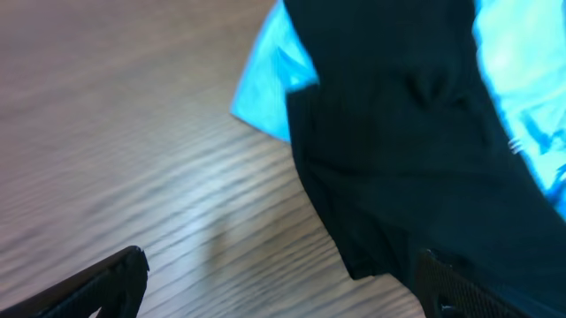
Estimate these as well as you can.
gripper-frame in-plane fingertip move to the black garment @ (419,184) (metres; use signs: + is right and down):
(0.109, 0.042)
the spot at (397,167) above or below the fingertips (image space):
above
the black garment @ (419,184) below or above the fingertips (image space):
above
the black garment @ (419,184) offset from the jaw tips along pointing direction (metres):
0.126
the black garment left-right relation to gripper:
right
